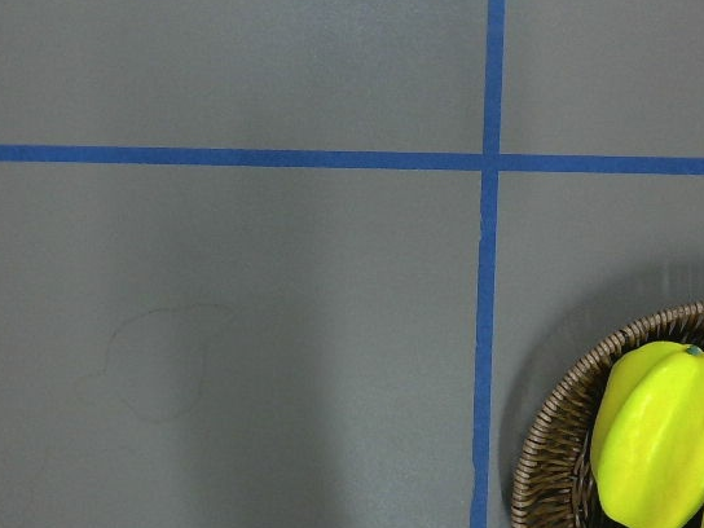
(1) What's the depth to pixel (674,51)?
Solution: Looks like 35.2 centimetres.
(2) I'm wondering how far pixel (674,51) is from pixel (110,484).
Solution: My estimate is 43.1 centimetres.
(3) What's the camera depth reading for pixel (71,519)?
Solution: Looks like 37.0 centimetres.
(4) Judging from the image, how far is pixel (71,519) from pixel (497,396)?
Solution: 27.4 centimetres or so.
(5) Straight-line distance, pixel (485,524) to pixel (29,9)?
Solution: 41.9 centimetres
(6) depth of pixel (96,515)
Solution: The camera is 37.0 centimetres from pixel (96,515).
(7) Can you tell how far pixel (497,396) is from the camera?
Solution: Somewhere near 36.0 centimetres.
